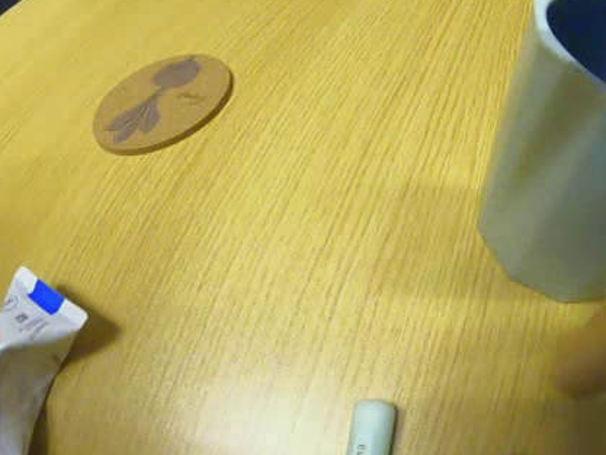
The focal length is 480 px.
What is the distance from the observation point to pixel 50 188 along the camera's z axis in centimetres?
23.7

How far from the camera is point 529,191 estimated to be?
0.429 feet

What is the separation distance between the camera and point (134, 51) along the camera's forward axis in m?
0.303

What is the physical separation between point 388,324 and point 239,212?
85mm

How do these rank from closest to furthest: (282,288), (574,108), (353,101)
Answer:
(574,108), (282,288), (353,101)

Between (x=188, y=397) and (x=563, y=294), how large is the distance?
148mm

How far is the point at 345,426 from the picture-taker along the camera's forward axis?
14.6 centimetres

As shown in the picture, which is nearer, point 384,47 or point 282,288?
point 282,288

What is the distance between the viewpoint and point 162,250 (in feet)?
0.652

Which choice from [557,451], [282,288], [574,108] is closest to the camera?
[574,108]

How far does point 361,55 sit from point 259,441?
0.757 feet

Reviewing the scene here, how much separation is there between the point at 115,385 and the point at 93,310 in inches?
1.58

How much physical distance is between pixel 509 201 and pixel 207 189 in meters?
0.133

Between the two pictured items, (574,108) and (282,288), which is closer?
(574,108)

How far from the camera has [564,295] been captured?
0.502 ft

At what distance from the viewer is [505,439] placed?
0.132 metres

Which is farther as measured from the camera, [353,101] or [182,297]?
[353,101]

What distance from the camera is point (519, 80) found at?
117 millimetres

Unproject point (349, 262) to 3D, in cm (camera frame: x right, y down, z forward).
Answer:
(1.8, 1.5, 18.1)

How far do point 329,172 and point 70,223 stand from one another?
0.133m

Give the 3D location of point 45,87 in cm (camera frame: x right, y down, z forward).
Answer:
(-20.0, -12.5, 30.3)

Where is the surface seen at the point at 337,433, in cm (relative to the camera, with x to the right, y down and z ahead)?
(1.0, 8.0, 14.5)

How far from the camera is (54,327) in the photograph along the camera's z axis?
161mm
